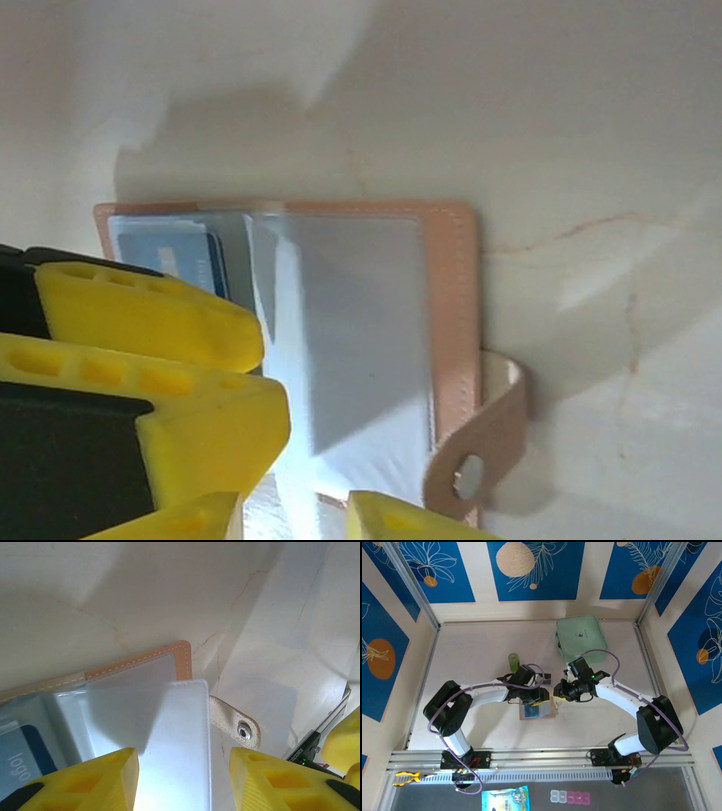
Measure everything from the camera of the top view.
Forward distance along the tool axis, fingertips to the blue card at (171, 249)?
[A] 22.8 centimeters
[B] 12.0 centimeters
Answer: B
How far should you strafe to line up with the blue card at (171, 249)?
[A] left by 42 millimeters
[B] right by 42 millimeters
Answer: A
